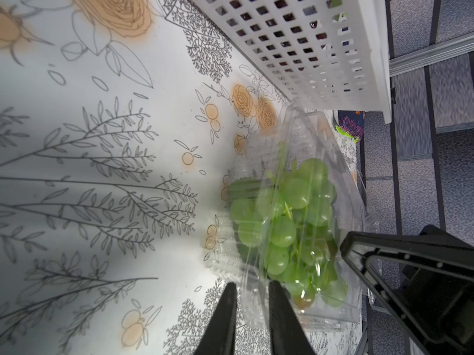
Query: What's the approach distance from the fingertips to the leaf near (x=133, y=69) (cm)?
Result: about 6.1 centimeters
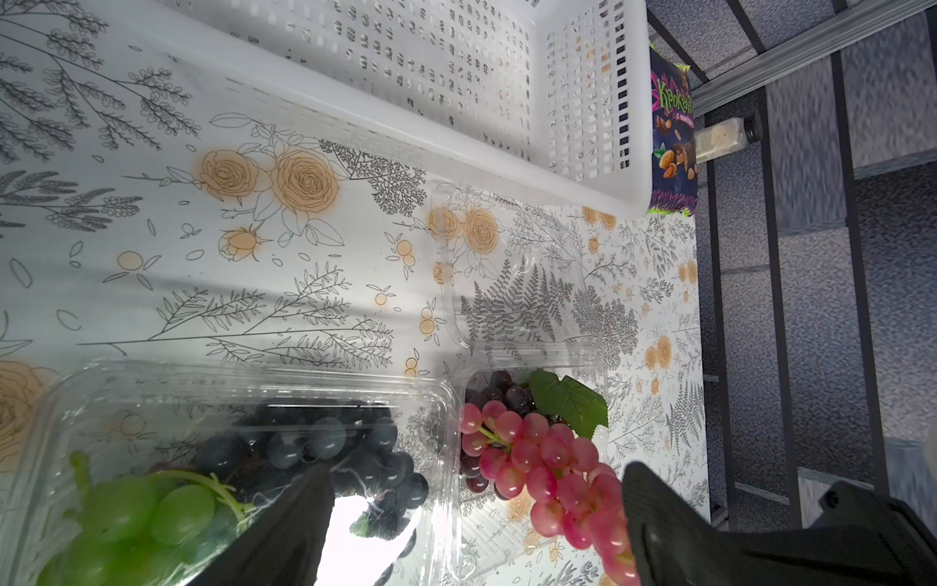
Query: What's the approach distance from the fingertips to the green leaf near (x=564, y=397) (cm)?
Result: about 14.3 centimeters
